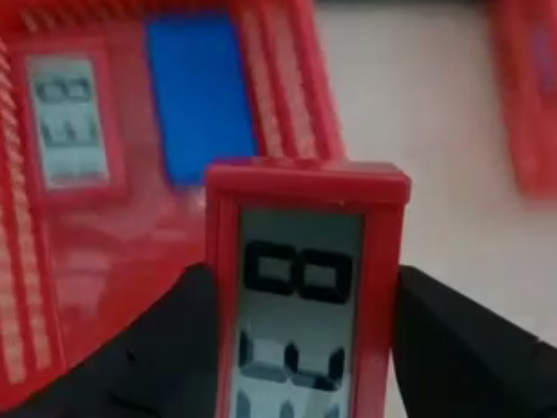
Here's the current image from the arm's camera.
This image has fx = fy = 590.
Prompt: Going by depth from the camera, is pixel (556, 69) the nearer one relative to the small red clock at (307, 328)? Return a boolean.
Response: False

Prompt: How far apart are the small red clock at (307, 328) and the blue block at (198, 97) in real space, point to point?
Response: 13.7 centimeters.

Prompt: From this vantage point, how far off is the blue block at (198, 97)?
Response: 21.9 centimeters.

